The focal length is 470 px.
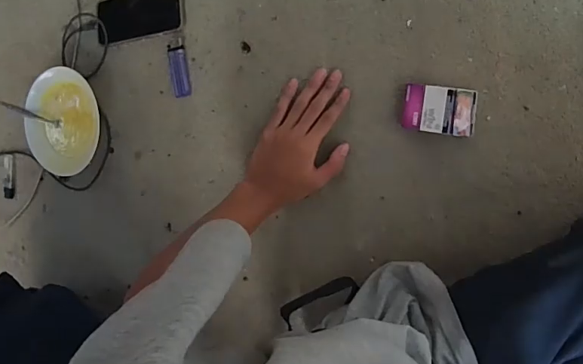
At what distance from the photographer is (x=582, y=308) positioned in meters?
0.380

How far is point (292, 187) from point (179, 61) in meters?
0.229

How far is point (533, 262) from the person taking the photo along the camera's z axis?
0.427 metres

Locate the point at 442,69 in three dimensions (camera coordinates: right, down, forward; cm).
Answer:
(18.4, -13.5, 53.5)

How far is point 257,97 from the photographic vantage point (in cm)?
60.1

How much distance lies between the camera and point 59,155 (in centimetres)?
66.4

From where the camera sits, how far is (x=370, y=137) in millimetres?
573

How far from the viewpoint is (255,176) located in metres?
0.575

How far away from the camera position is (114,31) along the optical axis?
1.852m

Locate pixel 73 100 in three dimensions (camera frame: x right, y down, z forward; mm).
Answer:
(-322, -112, 624)

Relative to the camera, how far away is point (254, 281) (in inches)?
25.56

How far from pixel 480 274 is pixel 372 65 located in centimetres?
28.3

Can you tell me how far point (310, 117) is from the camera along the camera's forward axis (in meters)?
0.573

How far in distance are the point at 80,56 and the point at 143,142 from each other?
0.174 meters

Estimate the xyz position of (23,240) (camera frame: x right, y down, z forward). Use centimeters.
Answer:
(-48.9, 12.1, 74.6)
